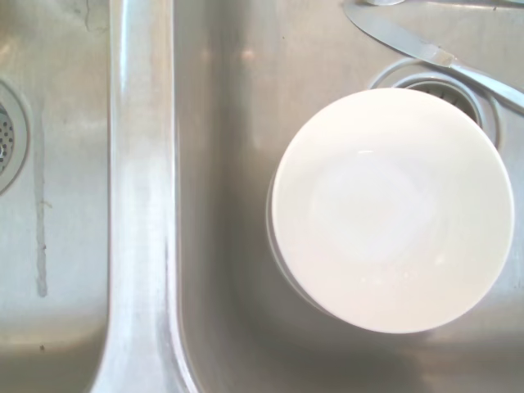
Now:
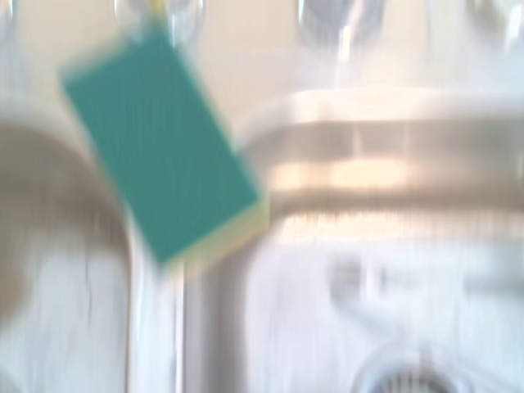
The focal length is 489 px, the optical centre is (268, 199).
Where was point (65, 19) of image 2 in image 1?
out of view
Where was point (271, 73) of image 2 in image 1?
out of view
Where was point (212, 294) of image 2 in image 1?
[219, 31]
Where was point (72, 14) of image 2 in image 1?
out of view
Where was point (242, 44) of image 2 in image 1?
out of view
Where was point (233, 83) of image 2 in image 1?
out of view
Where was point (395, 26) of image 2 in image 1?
out of view
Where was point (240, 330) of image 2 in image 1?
[249, 71]
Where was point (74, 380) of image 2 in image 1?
[78, 116]
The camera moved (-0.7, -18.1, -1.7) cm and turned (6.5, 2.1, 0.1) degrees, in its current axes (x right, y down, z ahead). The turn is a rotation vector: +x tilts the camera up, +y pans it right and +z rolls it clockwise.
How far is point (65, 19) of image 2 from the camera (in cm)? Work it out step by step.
In image 1: out of view, so can't triangulate
Estimated depth ≈ 45.1 cm
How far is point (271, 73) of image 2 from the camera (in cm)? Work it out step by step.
In image 1: out of view, so can't triangulate
Estimated depth ≈ 45.8 cm
